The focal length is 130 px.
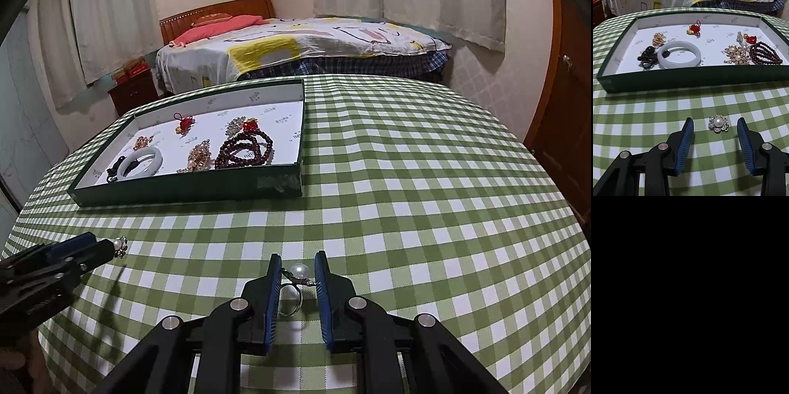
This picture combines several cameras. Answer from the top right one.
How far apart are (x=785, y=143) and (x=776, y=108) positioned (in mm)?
50

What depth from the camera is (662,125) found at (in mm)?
146

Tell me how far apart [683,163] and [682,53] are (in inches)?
7.14

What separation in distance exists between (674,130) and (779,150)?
0.346ft

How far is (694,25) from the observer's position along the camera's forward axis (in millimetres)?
261

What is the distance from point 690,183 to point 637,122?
0.291 feet

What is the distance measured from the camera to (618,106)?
16.2 cm

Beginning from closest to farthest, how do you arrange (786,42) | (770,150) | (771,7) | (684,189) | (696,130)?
1. (770,150)
2. (684,189)
3. (696,130)
4. (786,42)
5. (771,7)

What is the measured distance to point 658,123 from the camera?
148 millimetres

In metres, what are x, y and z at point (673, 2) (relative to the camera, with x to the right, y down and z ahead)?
(-0.099, -0.418, 0.480)

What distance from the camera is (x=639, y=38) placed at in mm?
261

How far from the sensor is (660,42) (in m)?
0.236

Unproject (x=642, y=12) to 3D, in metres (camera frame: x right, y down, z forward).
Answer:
(-0.216, -0.334, 0.434)

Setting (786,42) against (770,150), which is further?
(786,42)

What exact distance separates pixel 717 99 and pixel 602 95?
17.1cm

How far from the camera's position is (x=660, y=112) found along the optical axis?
156 millimetres

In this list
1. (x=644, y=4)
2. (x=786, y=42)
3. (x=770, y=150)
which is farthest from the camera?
(x=644, y=4)

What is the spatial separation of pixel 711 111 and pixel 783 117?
0.097 meters

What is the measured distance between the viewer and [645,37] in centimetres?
26.3

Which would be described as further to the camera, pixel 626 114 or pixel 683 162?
pixel 626 114

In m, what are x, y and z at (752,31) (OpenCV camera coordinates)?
(0.152, -0.171, 0.281)

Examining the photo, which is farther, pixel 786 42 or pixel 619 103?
pixel 786 42

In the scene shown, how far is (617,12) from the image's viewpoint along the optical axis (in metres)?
1.167
